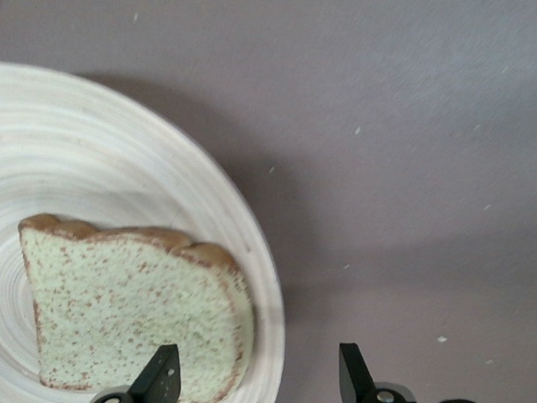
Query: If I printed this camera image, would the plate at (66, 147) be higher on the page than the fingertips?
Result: Yes.
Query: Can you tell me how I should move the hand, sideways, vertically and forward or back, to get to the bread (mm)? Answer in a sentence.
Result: 87mm left, 10mm up and 64mm forward to get there.
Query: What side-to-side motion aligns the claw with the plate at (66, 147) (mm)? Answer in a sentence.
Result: I'd say 115mm left.
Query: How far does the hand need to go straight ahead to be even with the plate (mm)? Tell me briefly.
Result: Approximately 64mm.
